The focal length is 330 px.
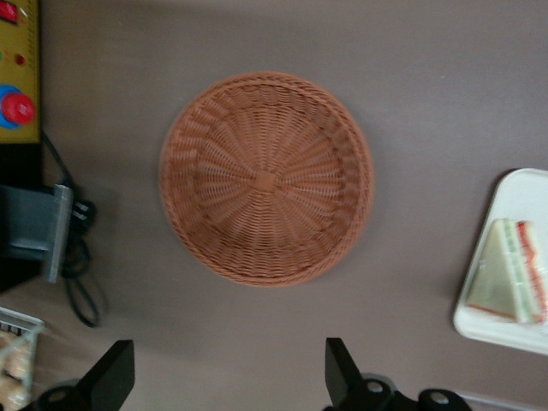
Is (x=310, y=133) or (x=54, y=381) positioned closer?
(x=310, y=133)

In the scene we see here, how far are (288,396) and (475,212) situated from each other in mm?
432

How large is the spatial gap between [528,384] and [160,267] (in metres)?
0.619

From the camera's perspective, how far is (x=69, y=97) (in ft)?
1.681

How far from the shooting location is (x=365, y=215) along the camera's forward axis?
17.32 inches

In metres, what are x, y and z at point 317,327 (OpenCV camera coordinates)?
(0.067, 0.194, 0.546)

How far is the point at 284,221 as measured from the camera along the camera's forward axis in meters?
0.500

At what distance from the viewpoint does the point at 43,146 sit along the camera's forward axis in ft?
1.748

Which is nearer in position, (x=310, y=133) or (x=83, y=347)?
(x=310, y=133)

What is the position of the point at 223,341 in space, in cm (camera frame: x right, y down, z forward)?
(-9.2, 22.7, 57.3)

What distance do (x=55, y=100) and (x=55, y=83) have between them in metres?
0.026

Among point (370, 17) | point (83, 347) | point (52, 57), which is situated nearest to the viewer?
point (370, 17)

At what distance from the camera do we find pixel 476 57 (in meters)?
0.436

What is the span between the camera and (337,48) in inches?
17.84

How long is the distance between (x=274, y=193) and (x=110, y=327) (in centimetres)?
39.3

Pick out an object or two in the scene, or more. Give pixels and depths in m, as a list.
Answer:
- red button (17, 106): 0.457 m
- cream-beige tray (525, 195): 0.462 m
- round reddish-brown wicker basket (265, 179): 0.489 m
- sandwich (509, 271): 0.453 m

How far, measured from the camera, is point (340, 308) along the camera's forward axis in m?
0.534

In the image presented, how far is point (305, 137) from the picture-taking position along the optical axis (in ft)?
1.538
